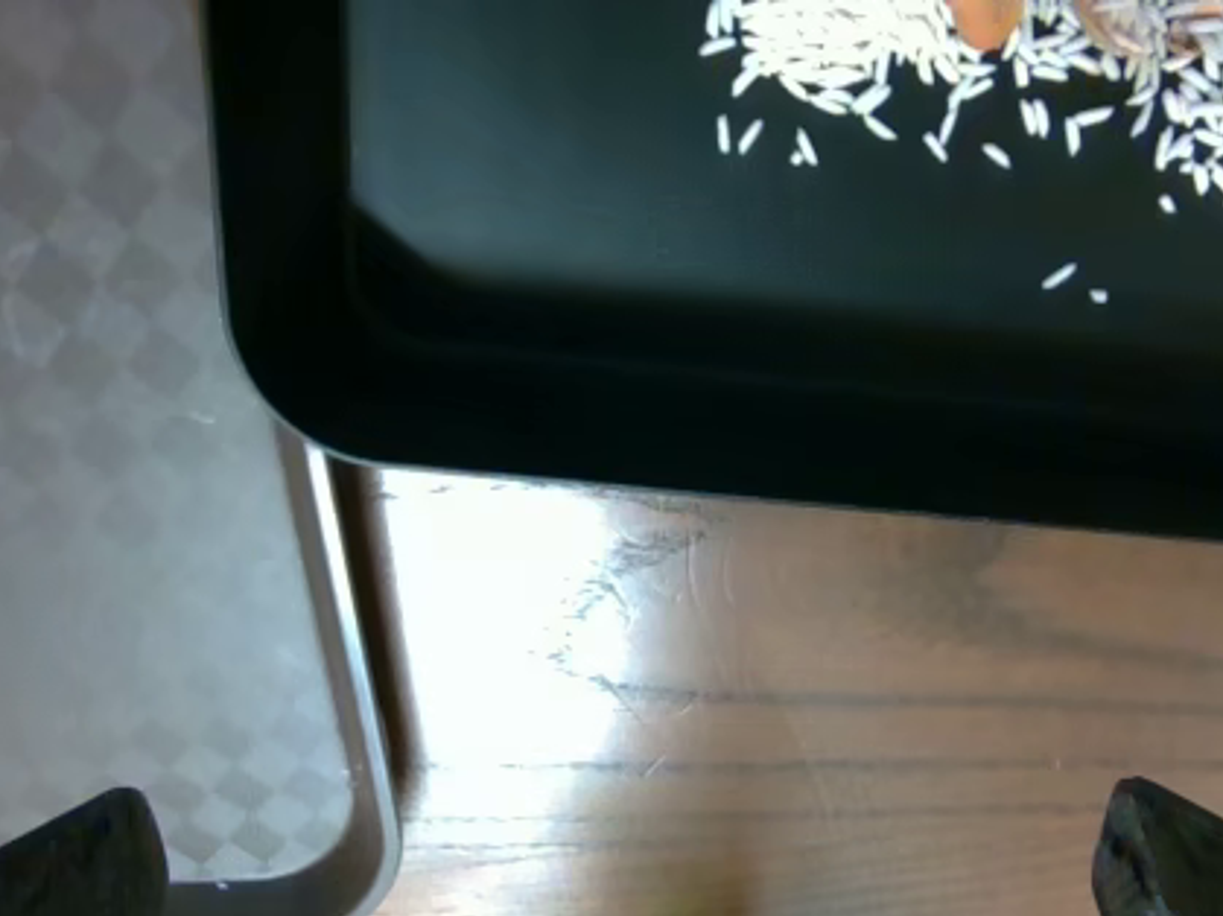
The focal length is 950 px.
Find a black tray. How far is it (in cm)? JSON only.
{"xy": [550, 296], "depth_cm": 18.8}
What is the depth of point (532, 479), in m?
0.165
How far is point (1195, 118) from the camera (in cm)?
17.0
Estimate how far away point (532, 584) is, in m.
0.222
